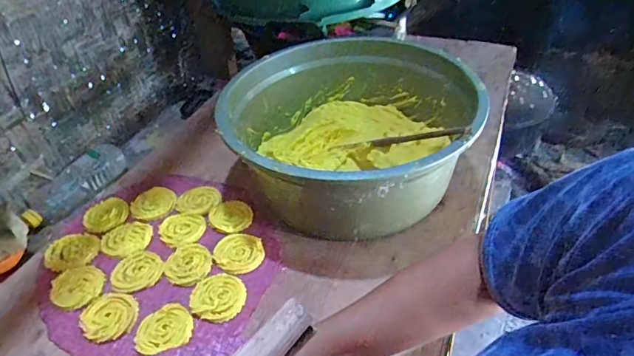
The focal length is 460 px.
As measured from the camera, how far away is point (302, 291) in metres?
0.68

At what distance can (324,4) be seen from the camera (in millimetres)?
1084

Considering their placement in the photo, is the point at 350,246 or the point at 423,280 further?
the point at 350,246

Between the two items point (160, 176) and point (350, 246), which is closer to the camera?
point (350, 246)

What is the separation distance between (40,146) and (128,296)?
464mm

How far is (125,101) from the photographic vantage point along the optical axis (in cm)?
113.1

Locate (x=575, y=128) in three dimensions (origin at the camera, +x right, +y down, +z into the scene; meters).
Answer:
(1.168, -0.222, 2.096)

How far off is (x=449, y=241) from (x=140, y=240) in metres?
0.50

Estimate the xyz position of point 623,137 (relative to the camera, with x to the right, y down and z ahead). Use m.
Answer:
(1.461, -0.196, 2.211)

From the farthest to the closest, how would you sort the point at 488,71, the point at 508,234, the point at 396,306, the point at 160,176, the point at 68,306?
the point at 488,71 → the point at 160,176 → the point at 68,306 → the point at 396,306 → the point at 508,234

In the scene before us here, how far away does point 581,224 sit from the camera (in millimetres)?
293

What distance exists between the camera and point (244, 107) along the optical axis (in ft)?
2.70

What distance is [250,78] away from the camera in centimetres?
80.7

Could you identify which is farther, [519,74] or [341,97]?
[519,74]

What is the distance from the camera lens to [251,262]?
2.335 ft

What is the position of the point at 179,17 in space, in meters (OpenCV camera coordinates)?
(-0.367, -0.428, 1.233)

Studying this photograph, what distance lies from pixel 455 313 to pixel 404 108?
53.6 centimetres

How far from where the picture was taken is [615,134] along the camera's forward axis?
2.17m

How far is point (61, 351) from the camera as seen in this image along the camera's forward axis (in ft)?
2.02

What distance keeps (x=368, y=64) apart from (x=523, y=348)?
0.68m

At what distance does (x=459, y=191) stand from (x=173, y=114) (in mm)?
769

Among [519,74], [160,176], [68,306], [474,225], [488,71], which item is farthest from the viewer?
[519,74]

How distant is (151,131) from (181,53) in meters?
0.25
